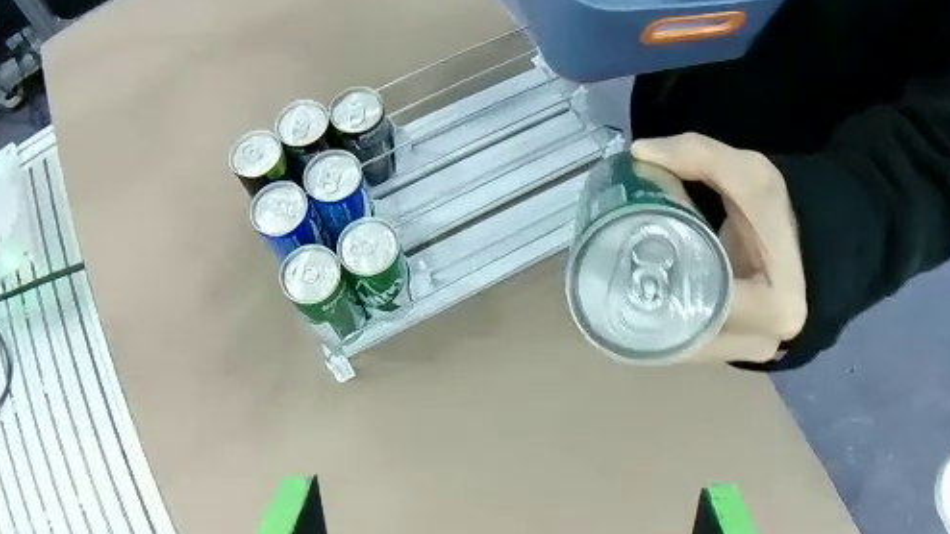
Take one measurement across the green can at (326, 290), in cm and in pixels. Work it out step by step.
Real span ~ 4.5 cm
Edge pixels: (297, 306), (346, 281)
Apparent span = sqrt((346 - 297)**2 + (306 - 281)**2) = 55 px
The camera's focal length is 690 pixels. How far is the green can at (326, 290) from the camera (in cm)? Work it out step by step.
Distance from the camera = focal length * real span / apparent span = 690 * 4.5 / 55 = 56.5 cm
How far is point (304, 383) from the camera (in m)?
0.663
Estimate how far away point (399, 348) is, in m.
0.675
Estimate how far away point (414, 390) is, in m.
0.661
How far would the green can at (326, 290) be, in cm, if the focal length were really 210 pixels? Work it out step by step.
Distance from the camera = focal length * real span / apparent span = 210 * 4.5 / 55 = 17.2 cm
